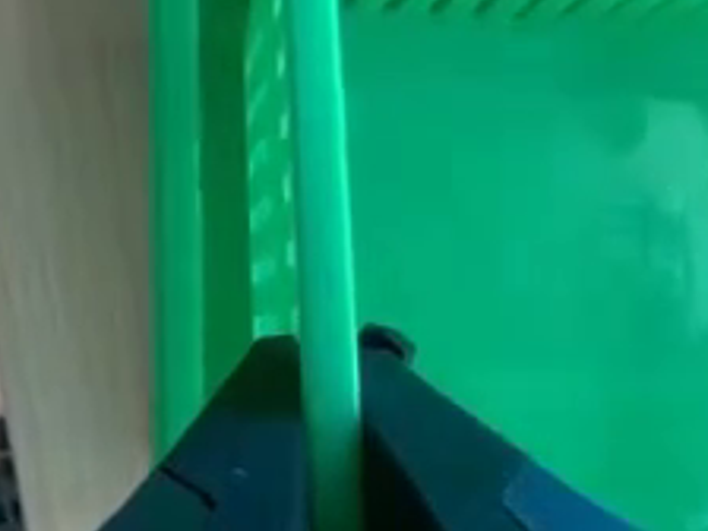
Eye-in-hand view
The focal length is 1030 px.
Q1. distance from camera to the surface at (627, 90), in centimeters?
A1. Depth: 18.6 cm.

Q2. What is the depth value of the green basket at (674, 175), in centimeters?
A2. The depth is 19.1 cm.

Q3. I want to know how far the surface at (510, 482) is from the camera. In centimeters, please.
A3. The surface at (510, 482) sits about 7.6 cm away.

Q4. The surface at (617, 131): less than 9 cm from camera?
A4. no

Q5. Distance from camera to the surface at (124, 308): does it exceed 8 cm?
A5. yes

